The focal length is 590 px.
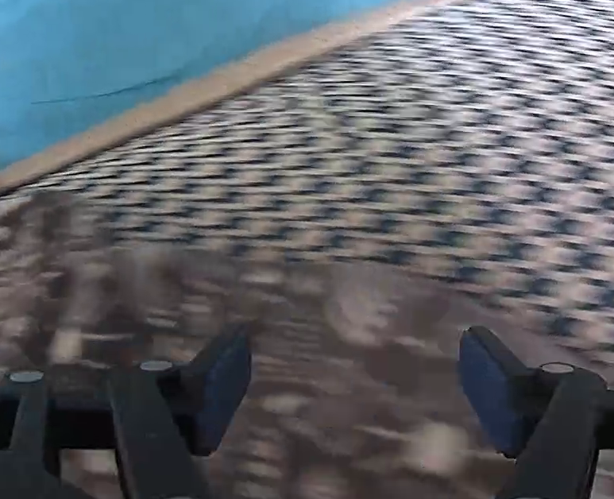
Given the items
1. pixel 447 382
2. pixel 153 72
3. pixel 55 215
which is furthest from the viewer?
pixel 153 72

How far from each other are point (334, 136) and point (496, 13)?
0.159 m

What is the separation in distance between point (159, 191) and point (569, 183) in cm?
23.5

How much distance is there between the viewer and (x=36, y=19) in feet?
1.315

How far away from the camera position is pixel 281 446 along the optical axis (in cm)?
20.4

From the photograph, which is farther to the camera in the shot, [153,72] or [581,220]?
[153,72]

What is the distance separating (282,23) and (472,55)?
150 mm

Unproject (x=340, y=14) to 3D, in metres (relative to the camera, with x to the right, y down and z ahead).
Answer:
(0.024, -0.177, 0.426)

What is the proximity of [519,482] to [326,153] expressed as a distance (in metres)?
0.280

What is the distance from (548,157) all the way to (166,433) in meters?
0.251

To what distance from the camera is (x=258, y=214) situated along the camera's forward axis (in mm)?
315

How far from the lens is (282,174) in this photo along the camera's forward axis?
0.332 m

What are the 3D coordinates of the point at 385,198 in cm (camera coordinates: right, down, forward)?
(3.9, -2.5, 29.2)

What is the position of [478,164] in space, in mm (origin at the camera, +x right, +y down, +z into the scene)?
(86, -42, 288)

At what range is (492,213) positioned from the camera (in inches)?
10.38

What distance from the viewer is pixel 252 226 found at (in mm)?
310

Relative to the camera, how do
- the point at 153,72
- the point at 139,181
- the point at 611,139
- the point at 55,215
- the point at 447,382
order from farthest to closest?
the point at 153,72 > the point at 139,181 > the point at 55,215 > the point at 611,139 > the point at 447,382

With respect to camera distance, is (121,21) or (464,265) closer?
(464,265)

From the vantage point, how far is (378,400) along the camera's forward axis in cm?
20.6

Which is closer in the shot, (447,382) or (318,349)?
(447,382)

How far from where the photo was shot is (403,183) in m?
0.295

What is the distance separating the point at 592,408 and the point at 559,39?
32.7cm

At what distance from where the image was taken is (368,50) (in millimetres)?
396
